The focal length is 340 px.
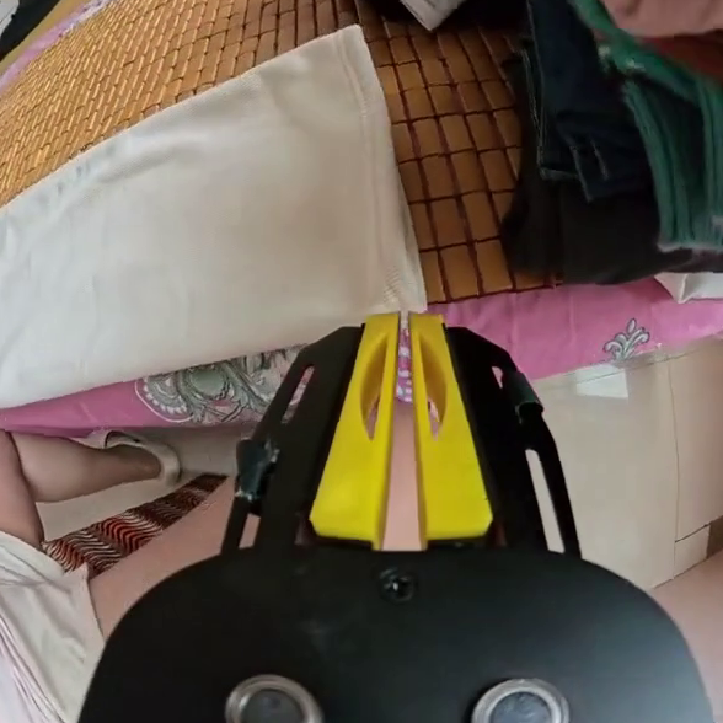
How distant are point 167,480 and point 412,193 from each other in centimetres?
75.7

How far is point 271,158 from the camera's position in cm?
19.3

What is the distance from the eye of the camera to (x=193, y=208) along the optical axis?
208mm

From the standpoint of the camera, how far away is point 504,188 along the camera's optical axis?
19.1 cm

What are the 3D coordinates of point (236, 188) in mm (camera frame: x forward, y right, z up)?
(200, -84, 109)

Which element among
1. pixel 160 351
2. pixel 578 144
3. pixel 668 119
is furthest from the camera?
pixel 160 351

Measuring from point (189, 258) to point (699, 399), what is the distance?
0.95 m

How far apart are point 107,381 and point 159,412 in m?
0.05

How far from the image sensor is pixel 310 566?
52 mm

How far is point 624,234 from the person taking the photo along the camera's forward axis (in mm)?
136

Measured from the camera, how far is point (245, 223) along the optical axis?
0.20 m

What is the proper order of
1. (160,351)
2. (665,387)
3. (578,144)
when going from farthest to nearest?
1. (665,387)
2. (160,351)
3. (578,144)

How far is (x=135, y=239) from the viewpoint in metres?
0.22

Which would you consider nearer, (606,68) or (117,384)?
(606,68)

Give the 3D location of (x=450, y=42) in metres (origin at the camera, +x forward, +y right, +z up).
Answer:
(0.199, 0.068, 0.262)

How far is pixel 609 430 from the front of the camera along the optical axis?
593 millimetres

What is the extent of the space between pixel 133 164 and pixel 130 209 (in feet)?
0.13

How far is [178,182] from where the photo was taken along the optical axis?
0.21 meters

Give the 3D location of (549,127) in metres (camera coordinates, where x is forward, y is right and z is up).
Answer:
(0.140, 0.100, 0.125)

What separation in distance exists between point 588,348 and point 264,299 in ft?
0.70

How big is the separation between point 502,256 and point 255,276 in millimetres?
150

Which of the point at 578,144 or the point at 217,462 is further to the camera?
the point at 217,462
